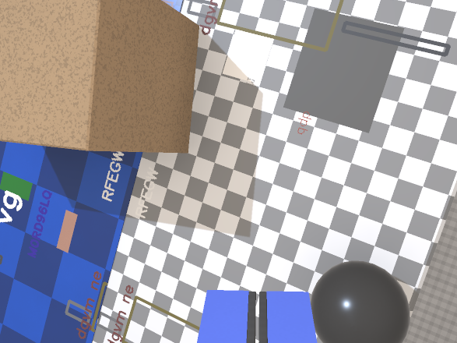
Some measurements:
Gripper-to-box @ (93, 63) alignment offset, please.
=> 6.8 cm left, 6.3 cm up
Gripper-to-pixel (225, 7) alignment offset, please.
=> 2.1 cm left, 8.6 cm up
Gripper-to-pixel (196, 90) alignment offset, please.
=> 3.9 cm left, 3.8 cm up
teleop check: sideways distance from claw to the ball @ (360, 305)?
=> 4.5 cm right
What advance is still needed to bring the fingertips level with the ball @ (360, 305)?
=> 5.7 cm
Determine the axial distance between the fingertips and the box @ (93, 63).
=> 7.4 cm
